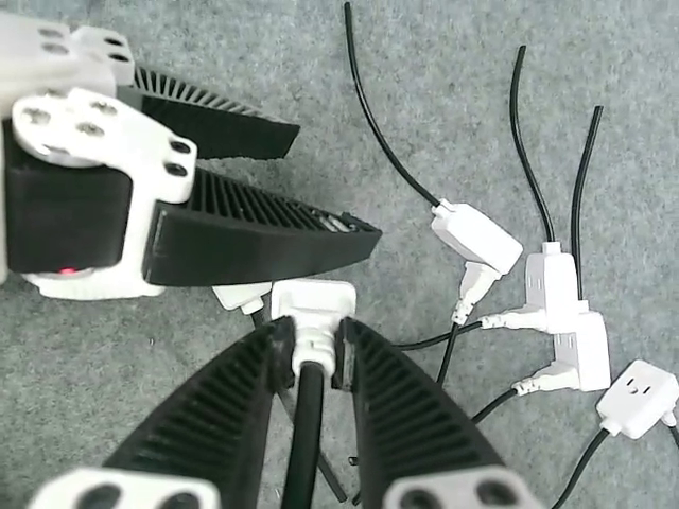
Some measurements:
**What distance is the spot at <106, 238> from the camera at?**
11.2 cm

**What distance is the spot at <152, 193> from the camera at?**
10.7 cm

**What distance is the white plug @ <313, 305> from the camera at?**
14.0 cm

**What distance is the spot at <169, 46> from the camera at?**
25.1 cm

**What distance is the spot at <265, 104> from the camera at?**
26.7 cm

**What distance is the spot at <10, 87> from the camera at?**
9.8 cm

